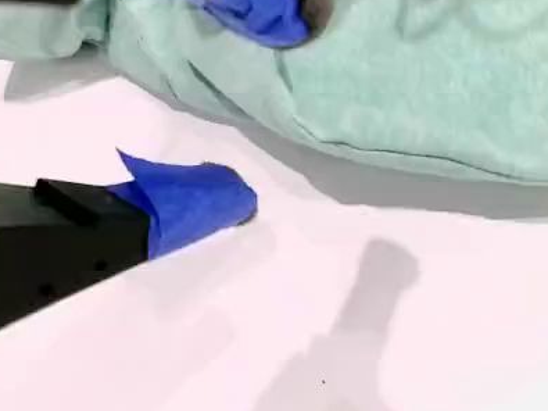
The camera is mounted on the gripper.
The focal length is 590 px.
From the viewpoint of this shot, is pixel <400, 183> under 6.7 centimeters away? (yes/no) No.
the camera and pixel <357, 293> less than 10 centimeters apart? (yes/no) No.
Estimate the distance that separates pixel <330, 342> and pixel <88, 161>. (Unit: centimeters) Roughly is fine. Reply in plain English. It comes to 13 centimeters.
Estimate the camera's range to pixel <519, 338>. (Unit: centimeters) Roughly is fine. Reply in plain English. About 12 centimeters.
